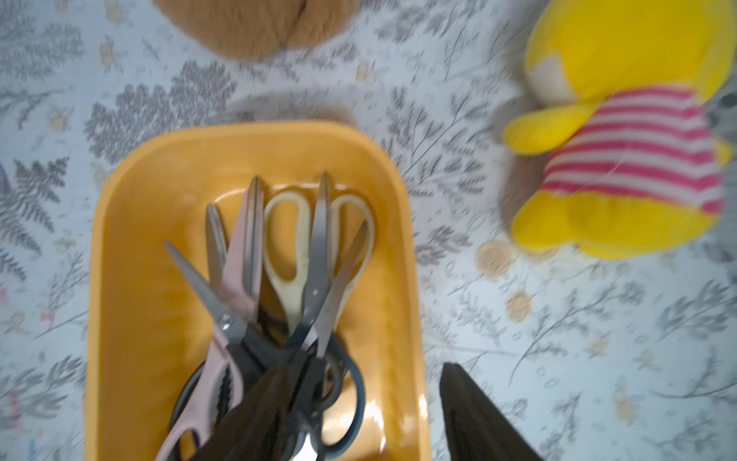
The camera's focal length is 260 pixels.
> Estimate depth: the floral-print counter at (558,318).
20.0 cm from the camera.
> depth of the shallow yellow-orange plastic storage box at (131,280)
Depth: 14.3 cm.
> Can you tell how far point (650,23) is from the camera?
I'd say 13.9 cm.
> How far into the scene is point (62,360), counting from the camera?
Roughly 18.6 cm from the viewpoint.
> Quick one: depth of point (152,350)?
15.3 cm from the camera.
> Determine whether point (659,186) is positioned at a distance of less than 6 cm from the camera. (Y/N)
N
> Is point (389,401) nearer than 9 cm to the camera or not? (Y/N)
N
